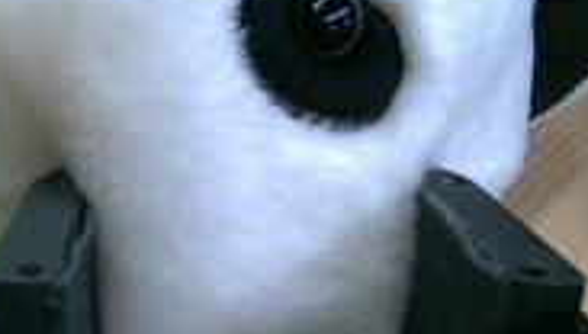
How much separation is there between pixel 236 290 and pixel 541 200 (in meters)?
0.172

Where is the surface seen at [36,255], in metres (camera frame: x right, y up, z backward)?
(-0.028, -0.010, -0.072)

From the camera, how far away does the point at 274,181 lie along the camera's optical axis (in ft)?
0.271

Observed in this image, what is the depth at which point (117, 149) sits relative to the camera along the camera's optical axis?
8.2 cm

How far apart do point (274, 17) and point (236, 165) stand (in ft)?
0.066

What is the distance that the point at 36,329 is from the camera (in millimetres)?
68

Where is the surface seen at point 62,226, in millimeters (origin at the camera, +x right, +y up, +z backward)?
(-27, -7, -79)

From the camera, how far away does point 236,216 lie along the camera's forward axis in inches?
3.23

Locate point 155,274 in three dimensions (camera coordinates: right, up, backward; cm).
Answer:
(-1.7, -1.3, -8.4)

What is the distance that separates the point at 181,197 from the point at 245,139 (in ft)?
0.035

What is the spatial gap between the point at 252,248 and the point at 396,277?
0.86 inches

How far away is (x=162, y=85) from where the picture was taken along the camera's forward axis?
87 millimetres

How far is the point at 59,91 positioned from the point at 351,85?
3.6 cm

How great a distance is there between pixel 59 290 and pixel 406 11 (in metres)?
0.052

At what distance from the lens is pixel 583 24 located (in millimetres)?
125

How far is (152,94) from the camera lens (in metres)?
0.085

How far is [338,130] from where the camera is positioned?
0.086 meters

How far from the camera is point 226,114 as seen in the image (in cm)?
8.8
